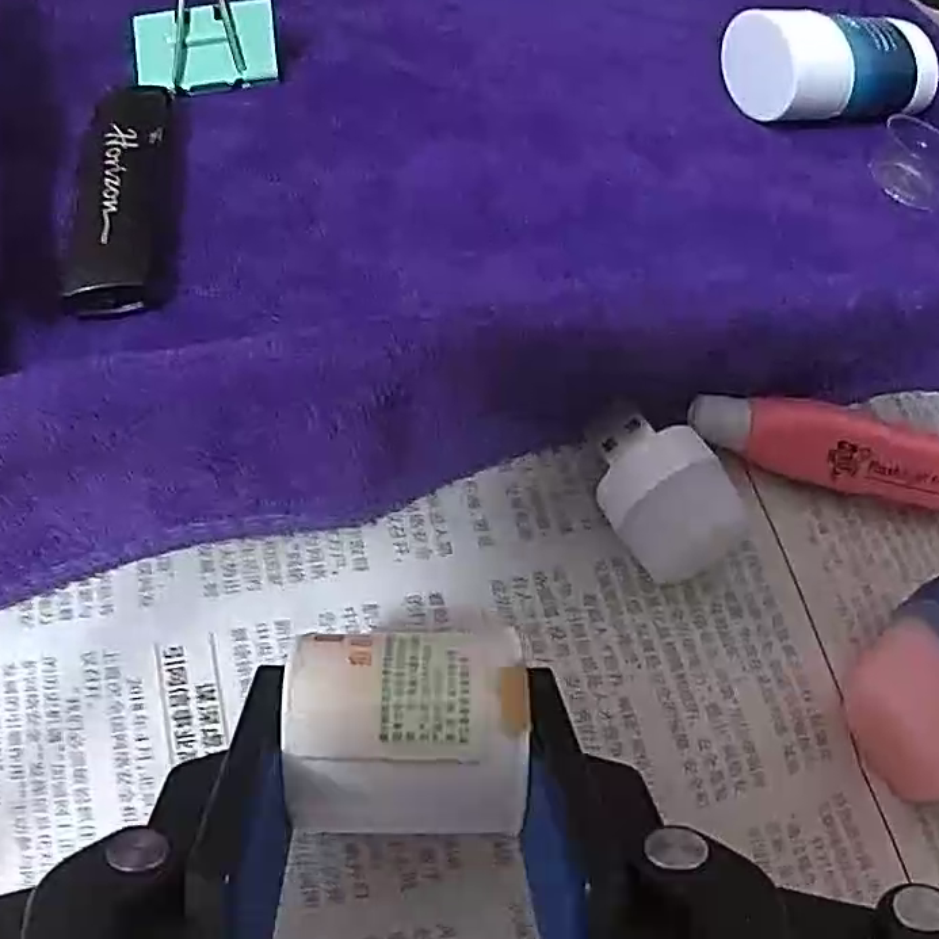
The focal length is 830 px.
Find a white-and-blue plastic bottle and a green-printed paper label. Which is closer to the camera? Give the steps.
White-and-blue plastic bottle: pixel (829, 65), depth: about 20.4 cm
Green-printed paper label: pixel (403, 726), depth: about 9.9 cm
Comparison: 9.9 < 20.4
Closer: green-printed paper label
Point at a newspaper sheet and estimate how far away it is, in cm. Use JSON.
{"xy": [91, 760], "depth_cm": 13.1}
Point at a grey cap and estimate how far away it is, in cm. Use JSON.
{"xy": [720, 423], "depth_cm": 15.8}
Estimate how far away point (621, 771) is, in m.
0.094
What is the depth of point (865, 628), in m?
0.149
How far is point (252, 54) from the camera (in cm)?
21.7
